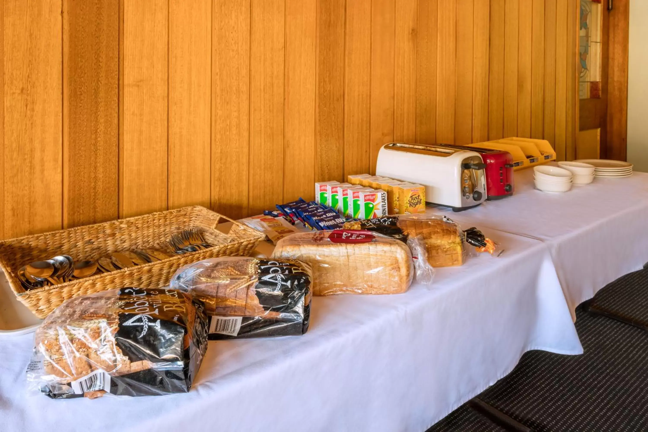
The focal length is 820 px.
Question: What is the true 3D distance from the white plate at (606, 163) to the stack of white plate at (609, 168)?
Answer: 0.10 m

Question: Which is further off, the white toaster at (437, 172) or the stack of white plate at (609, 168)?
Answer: the stack of white plate

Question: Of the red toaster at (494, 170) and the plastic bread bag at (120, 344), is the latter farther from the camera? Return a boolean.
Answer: false

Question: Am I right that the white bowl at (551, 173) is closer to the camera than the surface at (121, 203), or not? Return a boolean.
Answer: false

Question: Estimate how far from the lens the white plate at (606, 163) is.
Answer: 2.66 m

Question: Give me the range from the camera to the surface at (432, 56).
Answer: 2.52 m

